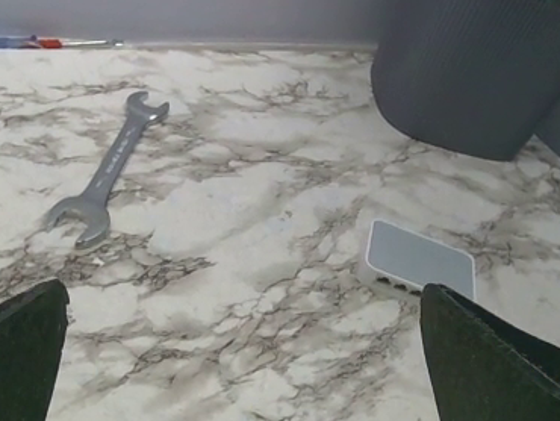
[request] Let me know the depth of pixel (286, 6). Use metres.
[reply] Roughly 0.785 metres.
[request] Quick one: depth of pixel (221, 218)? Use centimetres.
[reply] Roughly 52.7 centimetres.
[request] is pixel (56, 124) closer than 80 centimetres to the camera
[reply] Yes.
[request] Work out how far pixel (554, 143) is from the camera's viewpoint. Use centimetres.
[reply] Roughly 85.4 centimetres.
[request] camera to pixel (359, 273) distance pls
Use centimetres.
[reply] Roughly 52.1 centimetres.
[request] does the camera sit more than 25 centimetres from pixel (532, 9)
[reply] Yes.
